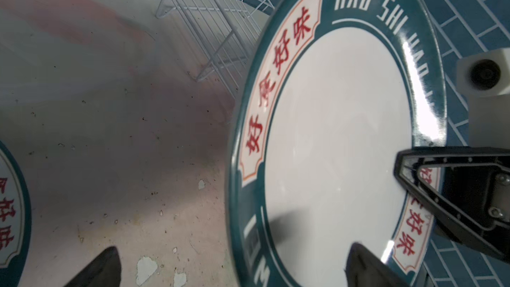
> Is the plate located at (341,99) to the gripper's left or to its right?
Right.
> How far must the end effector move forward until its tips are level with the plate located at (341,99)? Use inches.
Something like 2.3 inches.
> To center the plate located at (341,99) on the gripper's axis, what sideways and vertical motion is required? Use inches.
You'd move 2.4 inches to the right and 1.4 inches up.
